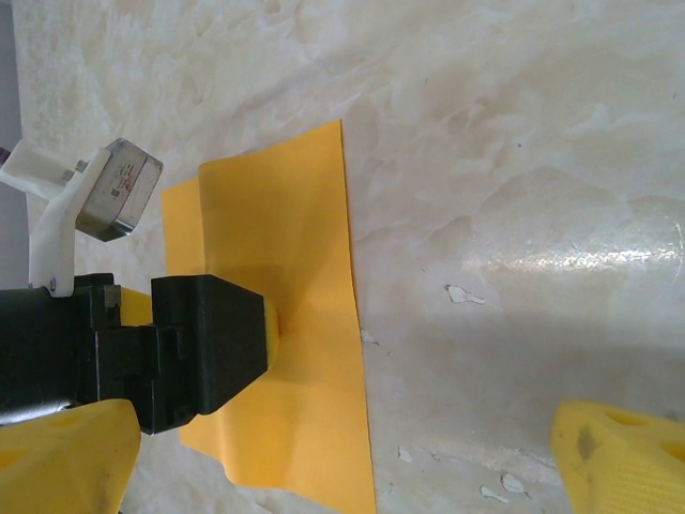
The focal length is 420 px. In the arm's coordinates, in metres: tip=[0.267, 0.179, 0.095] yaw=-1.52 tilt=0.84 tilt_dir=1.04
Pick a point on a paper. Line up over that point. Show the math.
Paper: pixel (260, 220)
Where the gripper would land: (500, 351)
Gap right in the picture ≈ -0.140 m
Gap up in the picture ≈ 0.055 m
Picture right, in the arm's axes = (cos(yaw), sin(yaw)) = (cos(-1.52), sin(-1.52)) = (0.051, -0.999)
Picture up, in the arm's axes = (-sin(yaw), cos(yaw)) = (0.999, 0.051)
Move = gap right × picture right + gap up × picture up = -0.140 × (0.051, -0.999) + 0.055 × (0.999, 0.051) = (0.048, 0.143) m
Target = tip + move = (0.267, 0.179) + (0.048, 0.143) = (0.315, 0.322) m
Distance to move = √(0.048² + 0.143²) = 0.151 m
Lined up to begin with (within 0.02 m)? 0.151 ≥ 0.02, so no
